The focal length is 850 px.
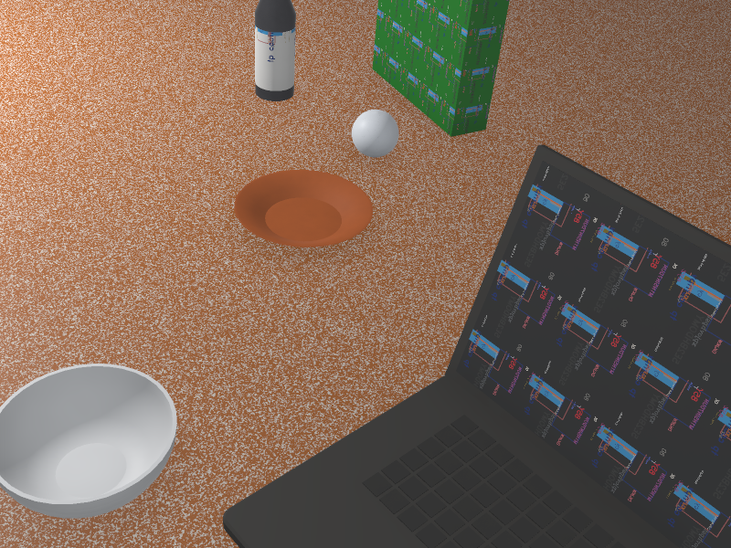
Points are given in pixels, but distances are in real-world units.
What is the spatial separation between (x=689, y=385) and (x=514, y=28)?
3.091ft

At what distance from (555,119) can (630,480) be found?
0.643 metres

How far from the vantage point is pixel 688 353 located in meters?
0.574

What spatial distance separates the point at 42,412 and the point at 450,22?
0.657m

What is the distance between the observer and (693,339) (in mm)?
571

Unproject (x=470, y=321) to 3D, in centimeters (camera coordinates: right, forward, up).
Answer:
(8.7, 70.3, -4.0)

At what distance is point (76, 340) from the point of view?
2.440 feet

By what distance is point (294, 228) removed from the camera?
2.931 ft

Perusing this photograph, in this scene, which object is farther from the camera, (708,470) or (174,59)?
(174,59)

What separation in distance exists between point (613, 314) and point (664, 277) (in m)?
0.048

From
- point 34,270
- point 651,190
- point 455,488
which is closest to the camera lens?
point 455,488

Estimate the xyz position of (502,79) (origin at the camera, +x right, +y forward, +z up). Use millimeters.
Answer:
(198, 1231, 282)

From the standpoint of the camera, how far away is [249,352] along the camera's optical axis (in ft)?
2.456

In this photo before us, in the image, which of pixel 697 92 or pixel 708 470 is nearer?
pixel 708 470

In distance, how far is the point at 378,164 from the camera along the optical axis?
101.7 cm

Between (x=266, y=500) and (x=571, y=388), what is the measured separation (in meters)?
0.242

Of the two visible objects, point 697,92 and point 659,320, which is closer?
point 659,320

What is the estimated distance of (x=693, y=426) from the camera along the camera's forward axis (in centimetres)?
57.8

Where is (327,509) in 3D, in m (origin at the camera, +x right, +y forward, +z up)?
(-0.027, 0.611, -0.170)

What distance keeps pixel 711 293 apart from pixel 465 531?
236mm

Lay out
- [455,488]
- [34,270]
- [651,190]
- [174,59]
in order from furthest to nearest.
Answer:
[174,59] → [651,190] → [34,270] → [455,488]

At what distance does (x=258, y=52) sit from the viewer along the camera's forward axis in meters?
1.092

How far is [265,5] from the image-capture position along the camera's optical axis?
1.054 meters
